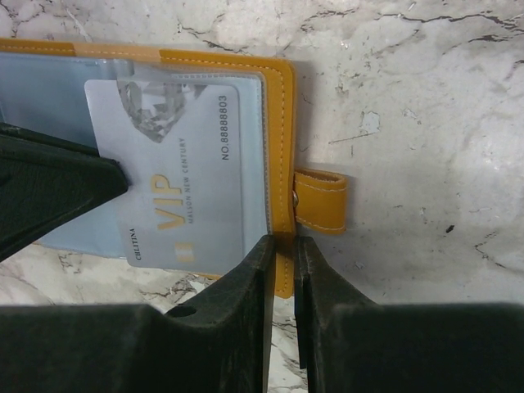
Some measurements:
### When adding a border on one side to centre the card holder near (30, 77), which side gets the border, left or right?
Left.

### Fill the blank with left or right so the sentence is incorrect for the camera view: 'The gripper is not to the ___ of the silvery-white credit card near (165, 123).'
Right.

### With the camera turning rightward, would whatever is at the centre of the current view leave the shot earlier or later than the silvery-white credit card near (165, 123)?
Later.

